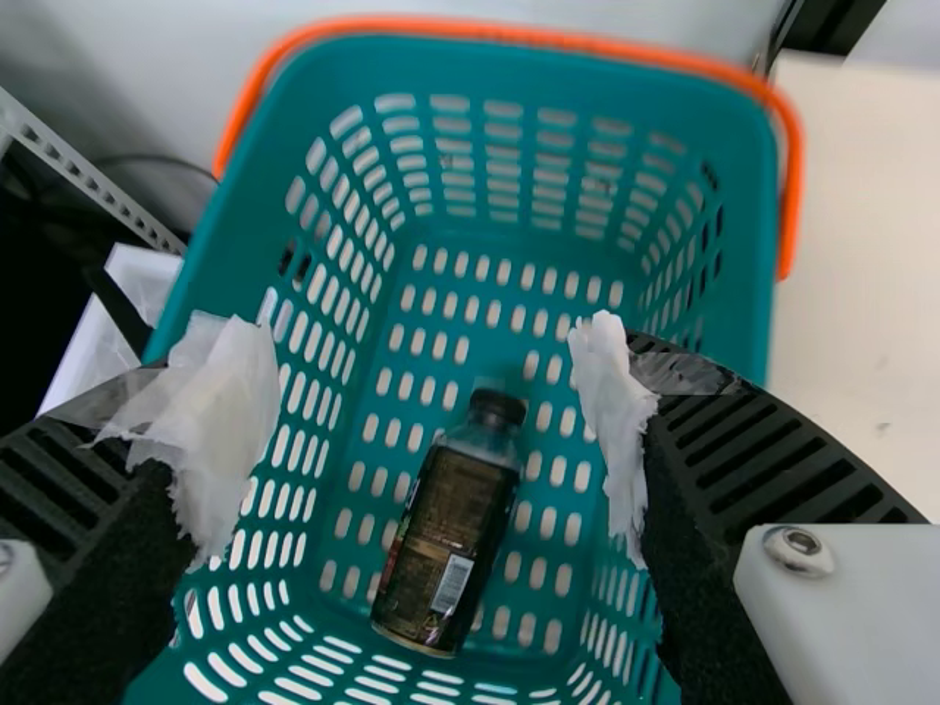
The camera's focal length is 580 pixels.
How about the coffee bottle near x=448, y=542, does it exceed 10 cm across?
No

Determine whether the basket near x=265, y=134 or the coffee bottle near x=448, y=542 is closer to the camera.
basket

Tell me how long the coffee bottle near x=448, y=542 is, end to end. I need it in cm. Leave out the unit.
16.2

